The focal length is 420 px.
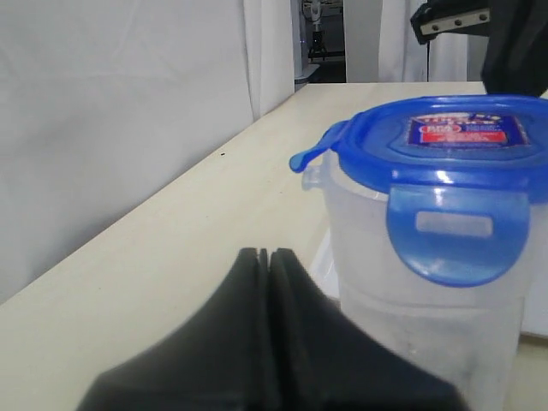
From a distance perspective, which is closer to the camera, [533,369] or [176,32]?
[533,369]

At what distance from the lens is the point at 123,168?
0.492 meters

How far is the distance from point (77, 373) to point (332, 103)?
0.620 metres

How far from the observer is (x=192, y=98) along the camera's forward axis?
1.934 feet

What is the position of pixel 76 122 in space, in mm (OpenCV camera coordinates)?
(-199, -65, 432)

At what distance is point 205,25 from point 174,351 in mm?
593

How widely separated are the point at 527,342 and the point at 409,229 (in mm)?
205

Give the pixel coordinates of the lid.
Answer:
[437,141]

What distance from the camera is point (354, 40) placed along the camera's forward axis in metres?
2.066

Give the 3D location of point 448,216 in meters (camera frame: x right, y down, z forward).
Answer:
(0.049, 0.008, 0.119)

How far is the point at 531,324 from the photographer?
277 mm

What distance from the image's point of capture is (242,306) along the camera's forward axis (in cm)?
8.6

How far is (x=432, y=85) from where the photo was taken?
809 millimetres

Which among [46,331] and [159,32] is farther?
[159,32]

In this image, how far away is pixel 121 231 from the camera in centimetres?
45.0

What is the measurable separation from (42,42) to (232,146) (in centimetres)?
29.9

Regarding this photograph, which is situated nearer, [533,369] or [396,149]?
[396,149]

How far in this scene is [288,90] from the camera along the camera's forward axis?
83.2 cm
